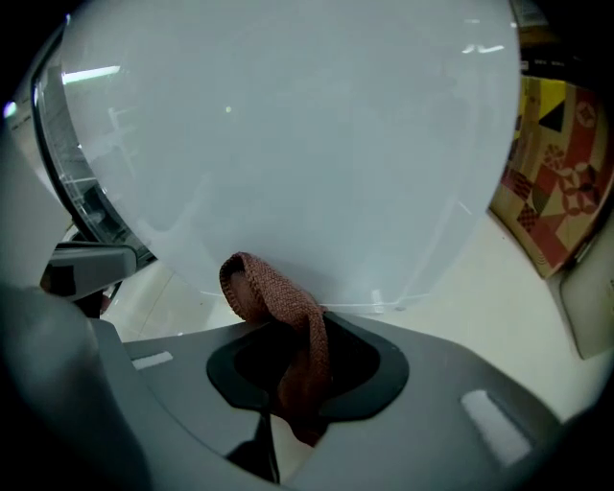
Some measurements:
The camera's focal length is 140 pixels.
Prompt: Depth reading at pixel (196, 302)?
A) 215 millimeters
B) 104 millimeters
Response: A

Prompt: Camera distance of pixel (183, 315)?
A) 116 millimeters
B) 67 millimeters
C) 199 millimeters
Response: C

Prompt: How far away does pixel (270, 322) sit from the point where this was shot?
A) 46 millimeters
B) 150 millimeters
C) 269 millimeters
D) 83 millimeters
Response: D

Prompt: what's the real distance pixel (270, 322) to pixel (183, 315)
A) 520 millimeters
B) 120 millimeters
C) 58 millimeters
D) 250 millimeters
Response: D

